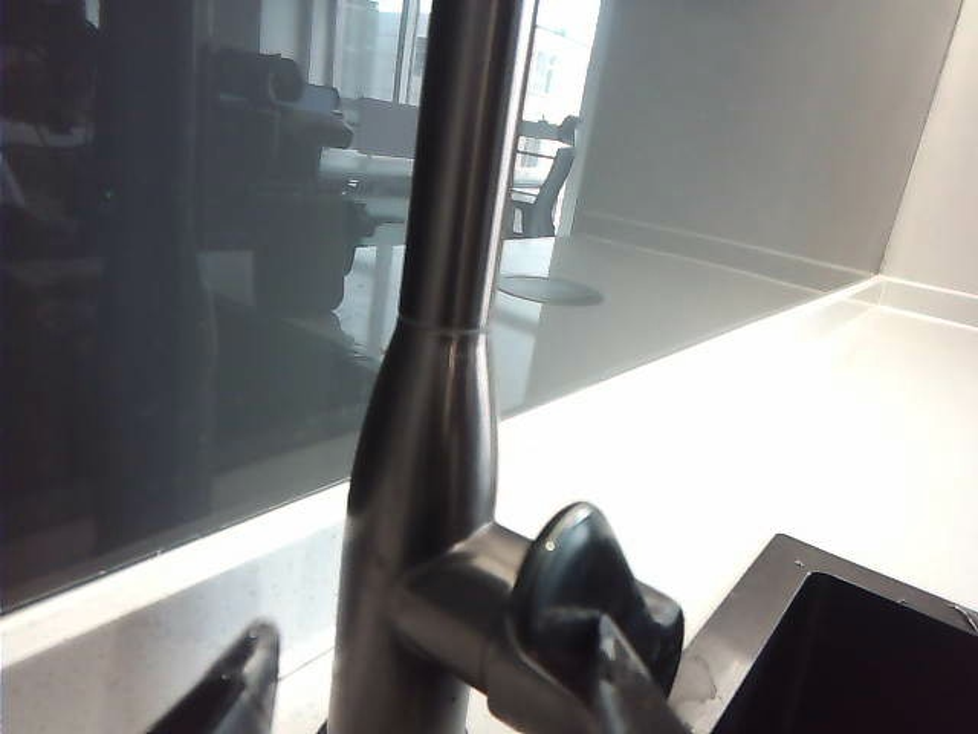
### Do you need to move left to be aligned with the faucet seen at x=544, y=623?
no

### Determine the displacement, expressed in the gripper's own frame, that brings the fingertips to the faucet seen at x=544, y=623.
right: 1.7 cm; down: 2.5 cm; forward: 2.6 cm

